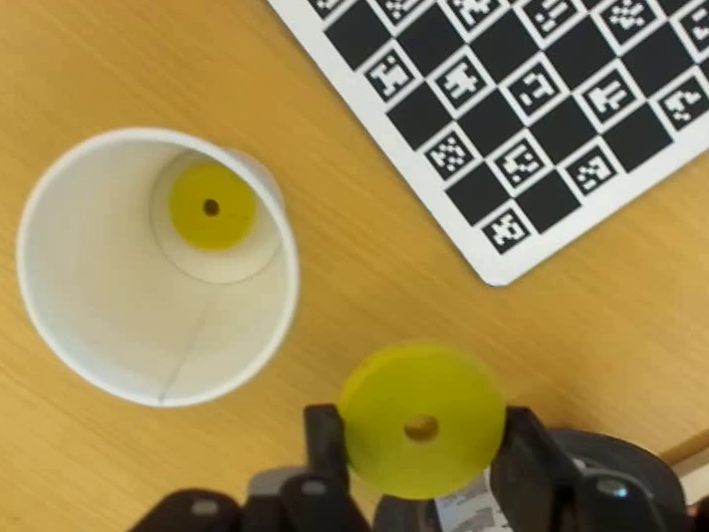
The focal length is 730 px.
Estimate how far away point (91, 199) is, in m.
0.266
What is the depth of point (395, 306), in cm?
33.6
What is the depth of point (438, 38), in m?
0.285
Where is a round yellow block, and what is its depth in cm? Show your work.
Pixel: (419, 400)
Opposite edges: (409, 345), (440, 495)
Span in the image = √((440 - 409)² + (495 - 345)²) = 153 px
Real span ≈ 3.6 cm
Depth = focal length · real span / span in the image = 730 · 3.6 / 153 = 17.2 cm
